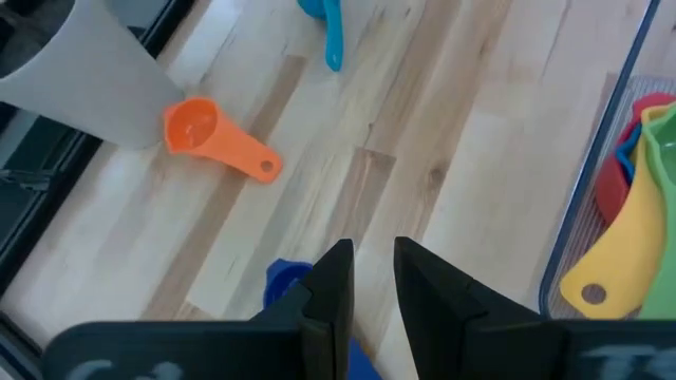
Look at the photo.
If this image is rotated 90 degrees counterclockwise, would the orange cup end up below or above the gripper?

below

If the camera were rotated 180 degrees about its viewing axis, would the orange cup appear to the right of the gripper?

yes

